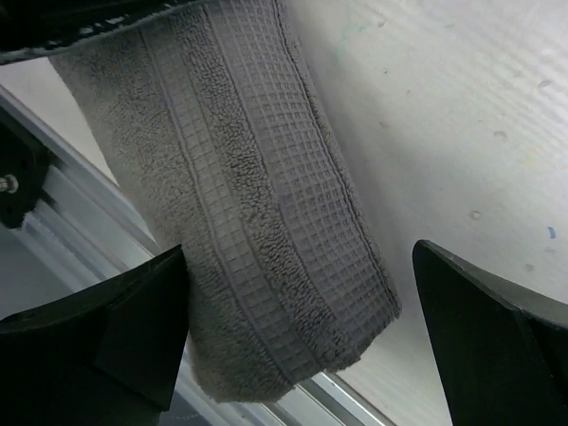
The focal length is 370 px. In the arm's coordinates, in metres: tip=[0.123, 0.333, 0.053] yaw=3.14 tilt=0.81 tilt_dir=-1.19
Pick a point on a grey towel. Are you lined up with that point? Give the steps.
Grey towel: pixel (199, 102)
Spot straight below the gripper: (307, 249)
Offset right in the image ≈ -0.027 m
Offset up in the image ≈ 0.055 m
Image right, in the arm's axes = (cos(yaw), sin(yaw)) = (cos(3.14), sin(3.14)) = (-1.000, 0.002)
Image up, in the arm's axes = (-sin(yaw), cos(yaw)) = (-0.002, -1.000)
Move = offset right * image right + offset up * image up = -0.027 * (-1.000, 0.002) + 0.055 * (-0.002, -1.000) = (0.027, -0.055) m
New position = tip + move = (0.123, 0.333) + (0.027, -0.055) = (0.150, 0.278) m
Distance to move = sqrt(0.027^2 + (-0.055)^2) = 0.061 m
Lined up (within 0.02 m)? 0.061 >= 0.02, so no
